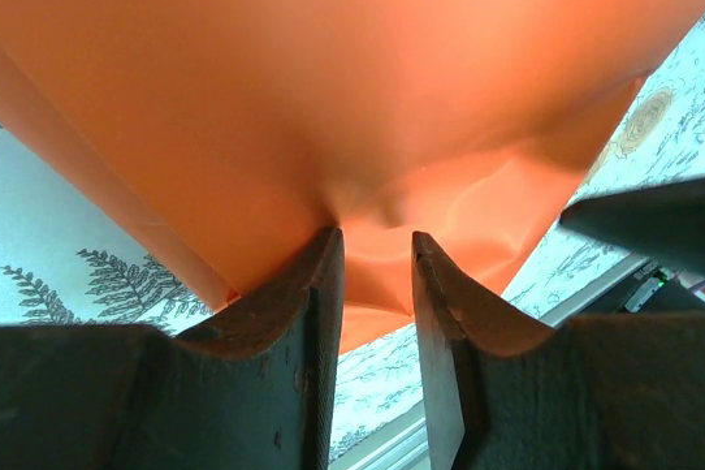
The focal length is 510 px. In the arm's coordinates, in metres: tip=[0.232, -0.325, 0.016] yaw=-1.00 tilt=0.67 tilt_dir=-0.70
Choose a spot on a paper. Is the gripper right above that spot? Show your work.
Paper: pixel (376, 30)
Going straight down, the gripper lands at: (364, 227)
Error right in the picture ≈ 0.005 m
Error up in the picture ≈ 0.061 m
Picture right, in the arm's axes = (cos(yaw), sin(yaw)) = (cos(-1.00), sin(-1.00)) = (0.540, -0.841)
Picture up, in the arm's axes = (-sin(yaw), cos(yaw)) = (0.841, 0.540)
Move = error right * picture right + error up * picture up = 0.005 * (0.540, -0.841) + 0.061 * (0.841, 0.540) = (0.054, 0.029) m
New position = tip + move = (0.232, -0.325) + (0.054, 0.029) = (0.286, -0.296) m
Distance to move = sqrt(0.054^2 + 0.029^2) = 0.061 m
Lined up (within 0.02 m)? 0.061 >= 0.02, so no
